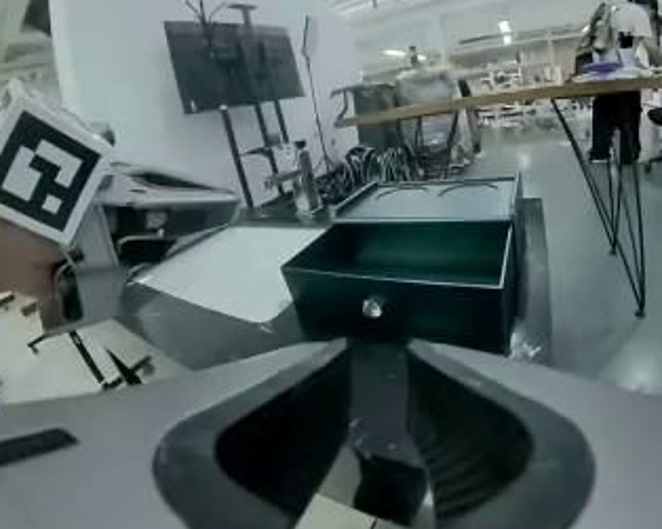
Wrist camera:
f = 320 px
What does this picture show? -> It shows a gripper's view of an open dark green drawer with a small shiny knob, in a busy indoor workspace.
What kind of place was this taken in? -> It looks like a large indoor workshop or lab.
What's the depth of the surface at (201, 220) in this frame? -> Roughly 25.6 cm.
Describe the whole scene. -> A dark green box with an open drawer sits on a dark surface in front of a gripper, with a white sheet beside it. A cube with a black-and-white marker is on the left, and a screen on a stand is behind. On the right, a person stands near a wooden-topped table with thin metal legs.
